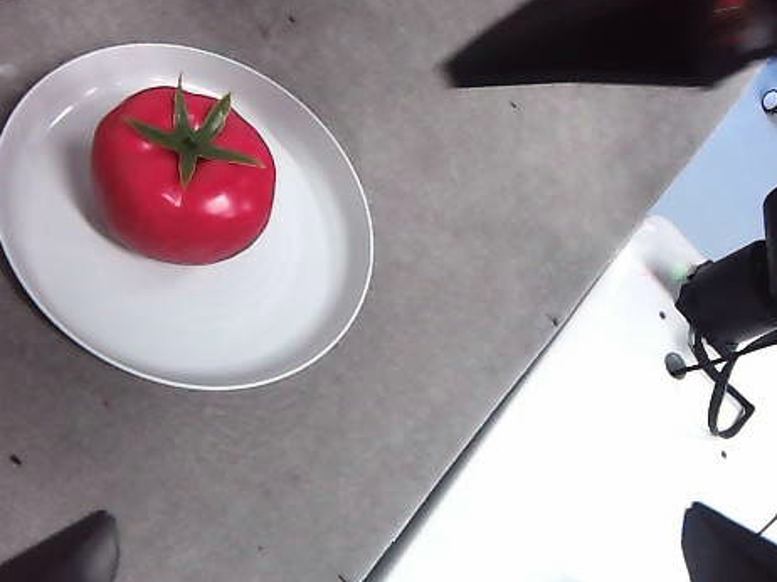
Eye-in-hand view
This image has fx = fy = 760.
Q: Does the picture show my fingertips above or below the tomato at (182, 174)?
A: below
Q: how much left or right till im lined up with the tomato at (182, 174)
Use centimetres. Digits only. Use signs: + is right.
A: -9.7
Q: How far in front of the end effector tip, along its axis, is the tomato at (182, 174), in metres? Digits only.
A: 0.233
